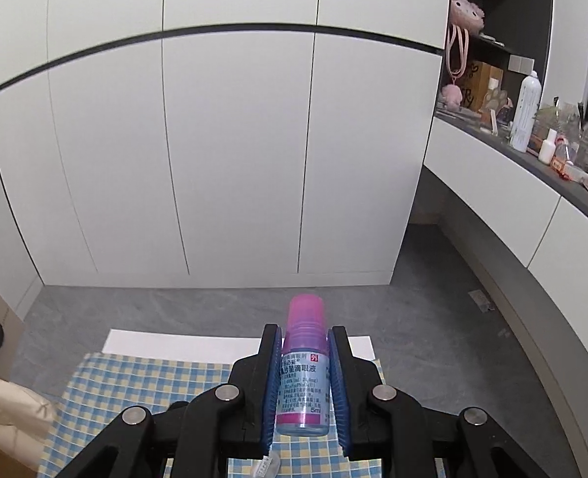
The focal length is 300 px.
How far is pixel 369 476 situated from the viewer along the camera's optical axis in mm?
354

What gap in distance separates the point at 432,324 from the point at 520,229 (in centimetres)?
75.4

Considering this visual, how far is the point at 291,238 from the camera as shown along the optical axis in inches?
48.51

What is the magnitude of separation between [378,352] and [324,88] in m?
0.986

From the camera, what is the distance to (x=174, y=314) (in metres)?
1.204

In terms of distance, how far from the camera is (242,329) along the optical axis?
3.856 feet

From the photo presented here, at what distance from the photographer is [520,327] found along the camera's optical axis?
3.727 ft

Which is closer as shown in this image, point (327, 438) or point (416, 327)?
point (327, 438)

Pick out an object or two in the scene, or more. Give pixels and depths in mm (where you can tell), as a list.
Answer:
- cluttered counter (570,167)
- little eye-drop bottle (302,380): 95 mm
- small clear packet (265,468)
- white strip (181,343): 559 mm

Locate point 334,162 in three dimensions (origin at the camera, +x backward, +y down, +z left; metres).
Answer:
(-1.072, -0.276, -0.146)

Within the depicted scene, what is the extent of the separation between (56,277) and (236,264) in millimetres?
991

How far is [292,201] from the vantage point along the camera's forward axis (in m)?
1.137

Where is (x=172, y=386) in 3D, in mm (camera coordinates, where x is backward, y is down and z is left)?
(-474, 262, 223)

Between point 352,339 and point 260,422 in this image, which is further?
point 352,339

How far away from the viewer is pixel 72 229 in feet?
3.521

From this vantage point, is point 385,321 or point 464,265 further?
point 464,265

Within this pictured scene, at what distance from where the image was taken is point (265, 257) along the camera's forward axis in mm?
1266

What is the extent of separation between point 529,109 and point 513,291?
1005 millimetres
